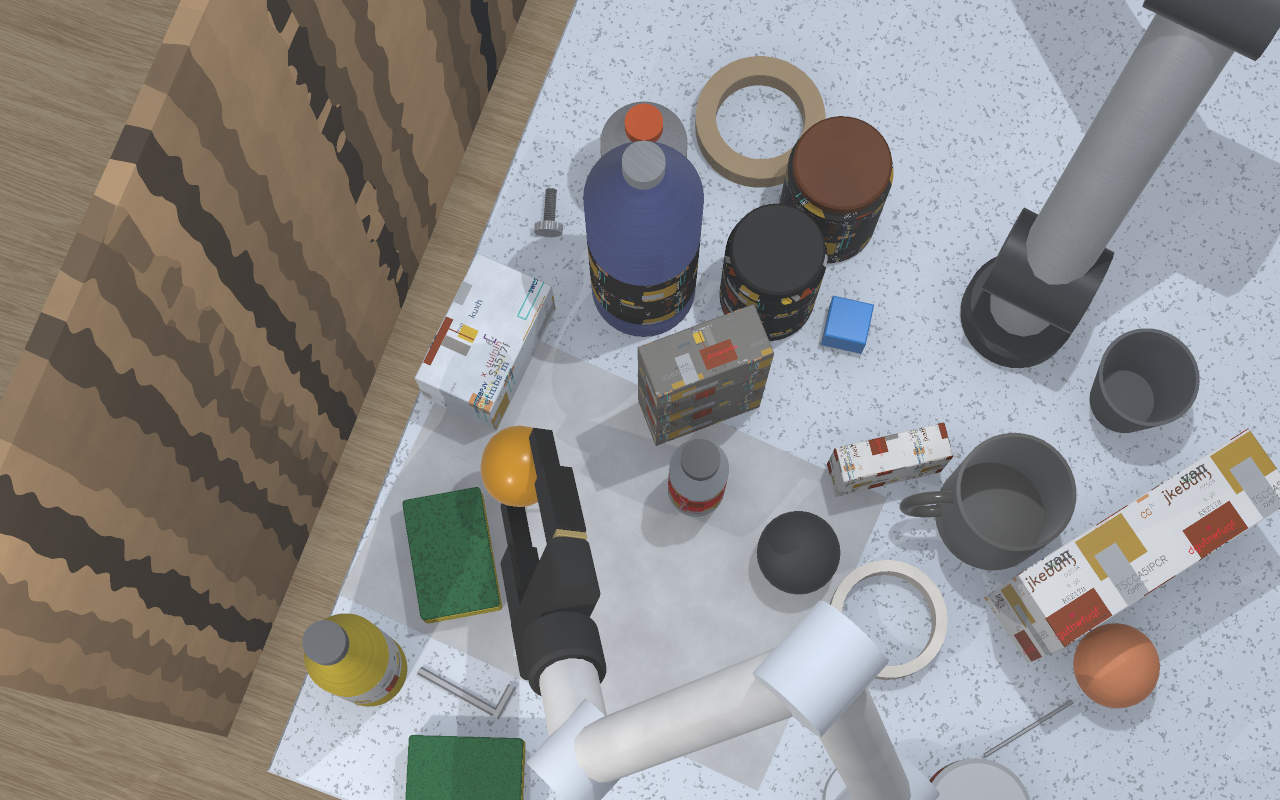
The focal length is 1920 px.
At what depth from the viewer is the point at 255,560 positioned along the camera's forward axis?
85.82 inches

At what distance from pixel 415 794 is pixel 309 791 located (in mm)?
884

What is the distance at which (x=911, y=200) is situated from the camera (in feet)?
5.38

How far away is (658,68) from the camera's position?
1.67m

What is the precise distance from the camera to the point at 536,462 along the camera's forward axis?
144.7 centimetres

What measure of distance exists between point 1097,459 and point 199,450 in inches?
32.64

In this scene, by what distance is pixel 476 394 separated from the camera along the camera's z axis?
1526 millimetres

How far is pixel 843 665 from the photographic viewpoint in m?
1.09

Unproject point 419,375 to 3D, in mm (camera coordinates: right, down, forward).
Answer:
(-175, -20, 1530)

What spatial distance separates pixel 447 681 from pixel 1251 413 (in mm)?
699

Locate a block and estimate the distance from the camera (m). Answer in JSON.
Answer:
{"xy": [847, 324], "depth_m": 1.579}

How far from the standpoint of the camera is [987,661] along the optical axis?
61.15 inches

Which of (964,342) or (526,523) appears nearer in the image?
(526,523)

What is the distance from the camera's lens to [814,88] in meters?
1.64

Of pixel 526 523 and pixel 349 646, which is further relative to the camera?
pixel 526 523

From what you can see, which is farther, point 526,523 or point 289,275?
point 289,275

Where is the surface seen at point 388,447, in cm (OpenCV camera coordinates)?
(-31.8, 6.0, 242.7)

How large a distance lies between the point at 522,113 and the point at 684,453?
45.79 inches
